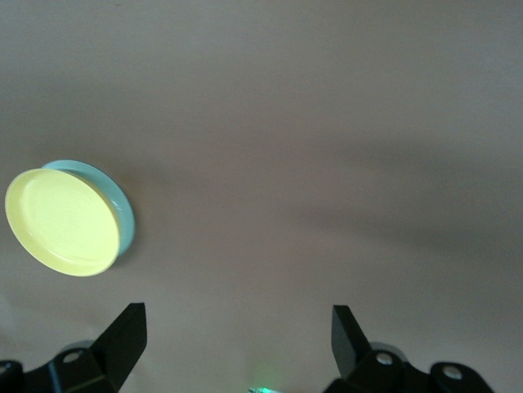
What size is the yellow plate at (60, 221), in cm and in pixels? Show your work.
Real span ≈ 19.0 cm
Edge pixels: (13, 181), (112, 263)
Span in pixels = √((112 − 13)² + (263 − 181)²) = 129 px
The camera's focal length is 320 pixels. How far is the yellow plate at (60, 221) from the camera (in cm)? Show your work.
Distance = focal length × real span / span in pixels = 320 × 19.0 / 129 = 47.1 cm
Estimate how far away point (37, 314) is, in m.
0.62
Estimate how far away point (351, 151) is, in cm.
41.9
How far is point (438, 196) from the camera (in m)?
0.43
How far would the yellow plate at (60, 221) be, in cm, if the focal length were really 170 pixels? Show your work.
Distance = focal length × real span / span in pixels = 170 × 19.0 / 129 = 25.0 cm
